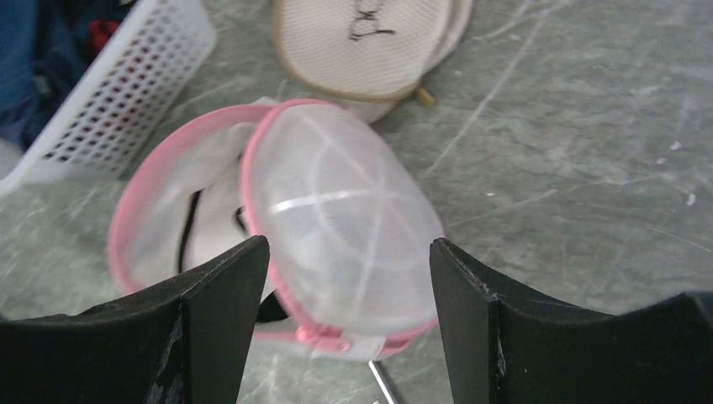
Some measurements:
Which one is more in the foreground, the surface at (x=339, y=247) or the surface at (x=53, y=87)?
A) the surface at (x=339, y=247)
B) the surface at (x=53, y=87)
Answer:
A)
Estimate the real-world distance between the surface at (x=339, y=247) and the surface at (x=610, y=40).
A) 27.0 cm
B) 56.5 cm
C) 118.4 cm
Answer:
A)
How far from the camera would you say the surface at (x=432, y=119) is?
A) 14.5 cm
B) 6.9 cm
C) 3.3 cm
D) 30.6 cm
Answer:
D)
How far is the surface at (x=382, y=126) from the surface at (x=546, y=38)?
A) 29.7 cm
B) 15.1 cm
Answer:
B)
Compare the surface at (x=388, y=236) with the surface at (x=546, y=38): which one is closer to the camera?
A) the surface at (x=546, y=38)
B) the surface at (x=388, y=236)
Answer:
B)
distance camera the surface at (x=382, y=126)
A) 20.9 cm
B) 31.7 cm
Answer:
B)
What's the depth to the surface at (x=610, y=40)?
A) 28.2 cm
B) 40.7 cm
Answer:
A)
